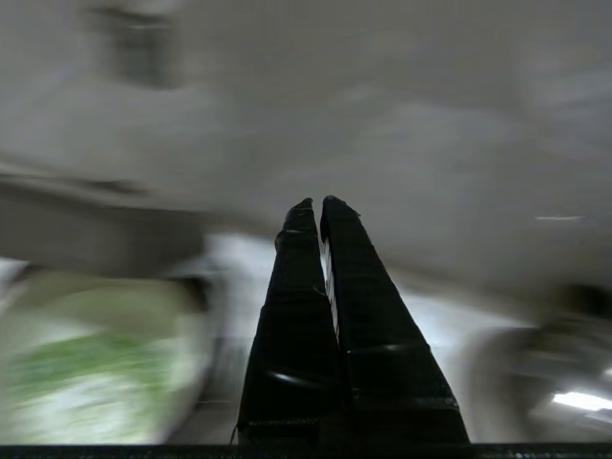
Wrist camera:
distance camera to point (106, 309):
19.1 in
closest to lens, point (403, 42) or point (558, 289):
point (403, 42)
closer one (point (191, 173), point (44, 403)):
point (44, 403)
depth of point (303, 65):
18.5 in
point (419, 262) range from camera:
25.2 in
